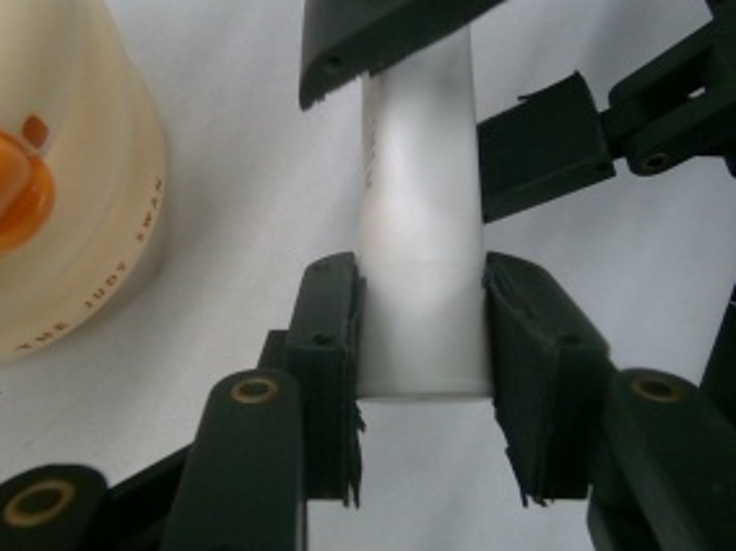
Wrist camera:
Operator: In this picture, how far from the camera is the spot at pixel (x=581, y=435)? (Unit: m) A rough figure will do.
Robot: I'd say 0.07 m.
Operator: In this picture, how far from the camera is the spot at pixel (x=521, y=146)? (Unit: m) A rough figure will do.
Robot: I'd say 0.12 m.
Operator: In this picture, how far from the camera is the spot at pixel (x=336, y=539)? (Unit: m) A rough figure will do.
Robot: I'd say 0.16 m.
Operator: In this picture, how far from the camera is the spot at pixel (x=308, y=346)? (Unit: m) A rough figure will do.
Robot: I'd say 0.07 m.
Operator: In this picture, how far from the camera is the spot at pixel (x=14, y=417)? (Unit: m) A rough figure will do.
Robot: I'd say 0.15 m.
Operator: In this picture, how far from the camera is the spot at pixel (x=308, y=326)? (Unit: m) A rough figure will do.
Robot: I'd say 0.07 m.
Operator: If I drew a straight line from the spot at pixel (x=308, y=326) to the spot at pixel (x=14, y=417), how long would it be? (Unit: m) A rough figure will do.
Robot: Just about 0.12 m.
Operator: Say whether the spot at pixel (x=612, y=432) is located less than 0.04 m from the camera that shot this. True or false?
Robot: False.
